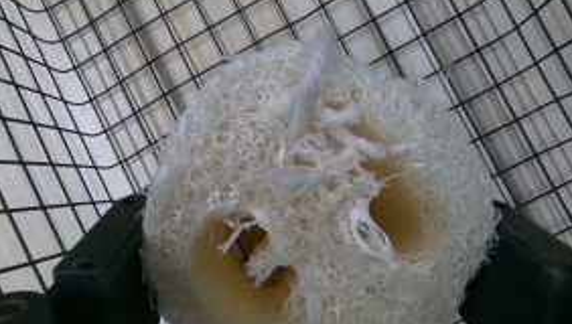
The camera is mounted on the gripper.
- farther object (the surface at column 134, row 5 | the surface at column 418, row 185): The surface at column 134, row 5
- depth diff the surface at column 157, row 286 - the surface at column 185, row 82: -8.8 cm
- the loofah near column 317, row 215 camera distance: 6.5 cm
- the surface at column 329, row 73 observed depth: 6.6 cm
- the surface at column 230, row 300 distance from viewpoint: 6.8 cm
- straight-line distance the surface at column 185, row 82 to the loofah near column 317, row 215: 11.0 cm
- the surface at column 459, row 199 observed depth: 6.9 cm
